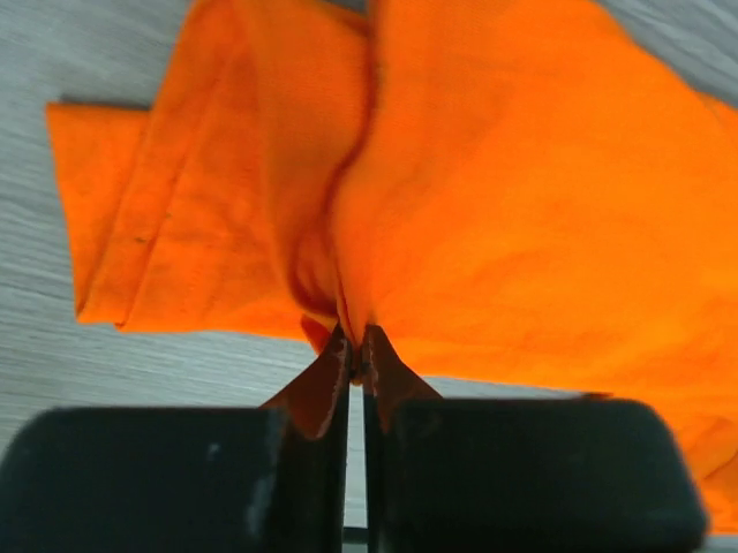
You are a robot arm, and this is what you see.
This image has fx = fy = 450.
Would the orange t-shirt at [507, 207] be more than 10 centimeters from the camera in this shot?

Yes

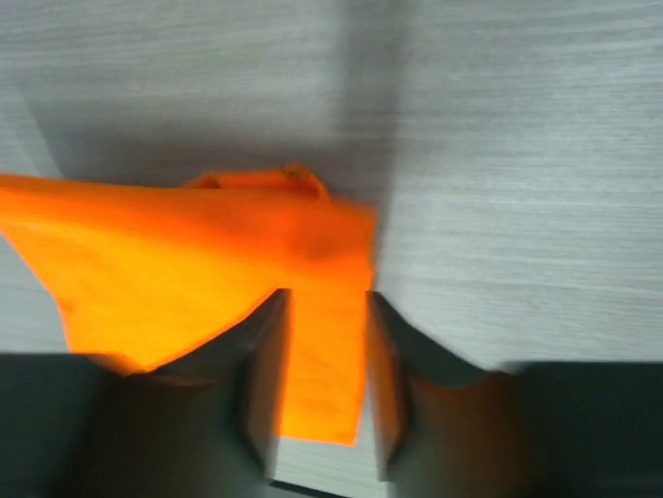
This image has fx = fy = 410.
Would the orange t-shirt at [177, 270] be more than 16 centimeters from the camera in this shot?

Yes

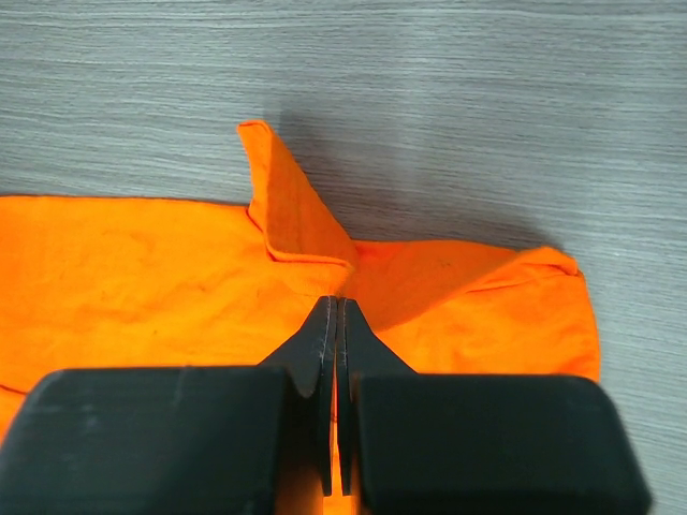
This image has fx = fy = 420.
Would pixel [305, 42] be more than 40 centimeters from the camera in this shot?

No

